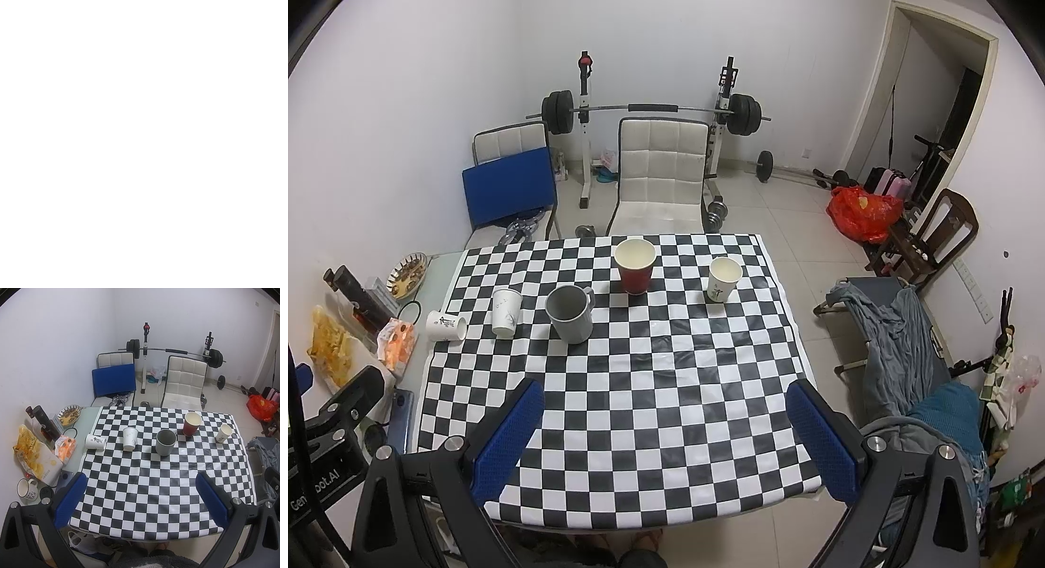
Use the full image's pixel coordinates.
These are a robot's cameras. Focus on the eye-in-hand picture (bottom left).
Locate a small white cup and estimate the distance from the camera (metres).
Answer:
(223, 432), 0.580 metres

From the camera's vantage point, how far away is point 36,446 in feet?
1.461

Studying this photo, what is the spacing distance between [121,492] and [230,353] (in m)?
2.903

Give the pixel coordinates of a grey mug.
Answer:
(165,442)

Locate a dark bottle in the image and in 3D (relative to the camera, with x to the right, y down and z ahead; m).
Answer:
(46, 423), at (-0.447, -0.030, 0.514)

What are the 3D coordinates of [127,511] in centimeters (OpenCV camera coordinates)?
(-5.2, 32.8, 44.7)

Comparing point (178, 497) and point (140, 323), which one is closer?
point (178, 497)

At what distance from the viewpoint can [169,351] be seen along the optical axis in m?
1.739

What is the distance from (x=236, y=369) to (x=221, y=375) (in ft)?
1.481

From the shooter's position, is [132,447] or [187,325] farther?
[187,325]

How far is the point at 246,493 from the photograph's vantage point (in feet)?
1.442

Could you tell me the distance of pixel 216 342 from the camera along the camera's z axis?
5.776 feet

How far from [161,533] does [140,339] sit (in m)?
2.474

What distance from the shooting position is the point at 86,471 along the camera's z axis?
55.4cm

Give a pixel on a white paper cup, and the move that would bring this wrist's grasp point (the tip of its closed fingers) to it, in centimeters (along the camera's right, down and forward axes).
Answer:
(129, 438), offset (-4.9, 0.7, 47.6)

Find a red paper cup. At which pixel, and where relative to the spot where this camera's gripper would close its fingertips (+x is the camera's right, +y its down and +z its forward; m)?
(191, 424), offset (0.243, -0.059, 0.459)

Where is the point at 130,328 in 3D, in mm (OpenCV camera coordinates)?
(-167, -1686, 1754)

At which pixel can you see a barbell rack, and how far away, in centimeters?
(144, 351), 185.2 centimeters

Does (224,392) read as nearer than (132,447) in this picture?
No

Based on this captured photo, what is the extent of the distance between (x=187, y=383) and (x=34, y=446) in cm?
140.7

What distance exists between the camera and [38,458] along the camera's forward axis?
0.454m

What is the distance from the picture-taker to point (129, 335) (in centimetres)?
185.7

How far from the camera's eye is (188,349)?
1.989 m
